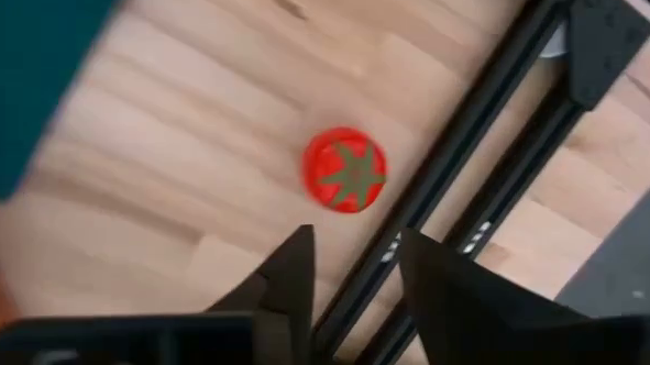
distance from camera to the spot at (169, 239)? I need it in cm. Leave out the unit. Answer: 26
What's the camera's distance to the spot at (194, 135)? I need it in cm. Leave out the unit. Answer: 24
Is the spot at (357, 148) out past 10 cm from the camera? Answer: Yep.
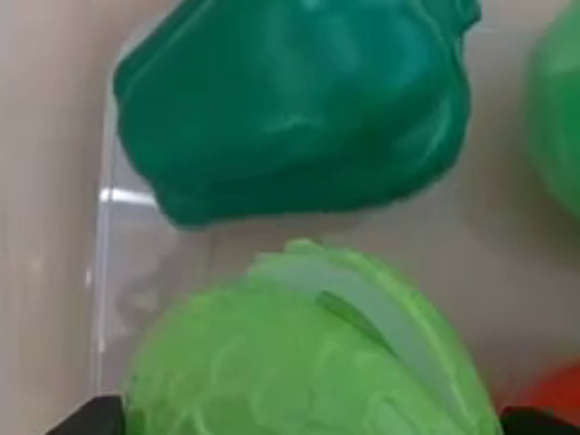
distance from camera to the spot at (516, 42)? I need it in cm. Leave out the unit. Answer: 16
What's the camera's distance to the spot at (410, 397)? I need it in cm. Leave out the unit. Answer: 9
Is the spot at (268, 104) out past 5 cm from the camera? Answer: Yep.
